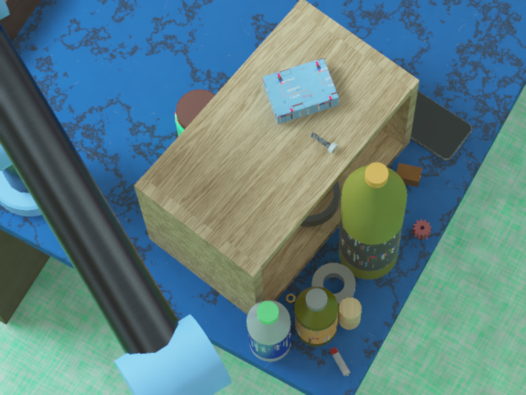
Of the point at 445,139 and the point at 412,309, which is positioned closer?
the point at 445,139

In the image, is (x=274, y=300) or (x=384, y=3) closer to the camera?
(x=274, y=300)

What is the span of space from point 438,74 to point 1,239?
898mm

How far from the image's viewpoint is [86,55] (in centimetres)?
238.5

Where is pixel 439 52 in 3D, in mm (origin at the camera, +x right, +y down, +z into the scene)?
(277, -228, 2368)

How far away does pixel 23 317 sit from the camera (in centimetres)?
302.2

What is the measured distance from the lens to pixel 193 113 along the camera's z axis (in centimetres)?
222.6

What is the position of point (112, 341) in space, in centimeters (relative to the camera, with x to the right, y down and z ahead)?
(-30.0, 28.7, 299.8)

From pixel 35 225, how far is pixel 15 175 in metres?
0.111

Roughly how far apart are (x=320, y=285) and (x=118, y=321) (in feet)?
1.830

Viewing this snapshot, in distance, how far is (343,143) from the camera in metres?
2.080

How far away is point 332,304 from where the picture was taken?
2.112 meters

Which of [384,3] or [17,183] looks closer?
[17,183]

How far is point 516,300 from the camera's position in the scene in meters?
3.004

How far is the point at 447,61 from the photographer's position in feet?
7.750

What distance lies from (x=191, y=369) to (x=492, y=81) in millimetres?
866

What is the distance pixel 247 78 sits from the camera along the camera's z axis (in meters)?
2.120
